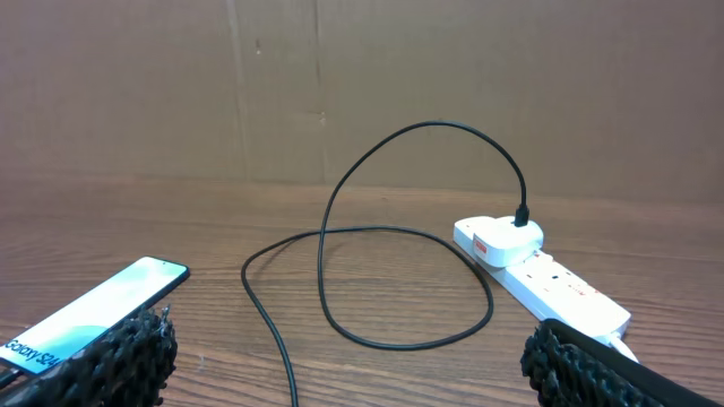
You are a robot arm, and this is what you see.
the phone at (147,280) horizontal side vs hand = left
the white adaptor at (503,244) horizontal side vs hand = right
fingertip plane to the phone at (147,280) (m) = 0.254
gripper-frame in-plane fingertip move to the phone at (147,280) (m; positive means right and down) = (-0.233, 0.174)
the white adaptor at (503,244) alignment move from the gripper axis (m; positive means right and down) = (0.145, 0.122)
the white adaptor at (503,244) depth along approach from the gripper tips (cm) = 24.9
